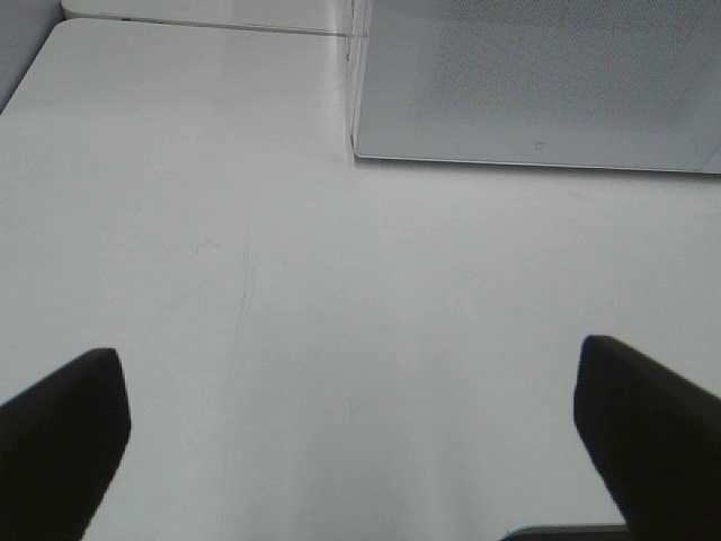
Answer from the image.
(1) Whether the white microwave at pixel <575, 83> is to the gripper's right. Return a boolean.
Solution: true
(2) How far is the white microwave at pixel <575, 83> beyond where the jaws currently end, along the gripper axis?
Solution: 391 millimetres
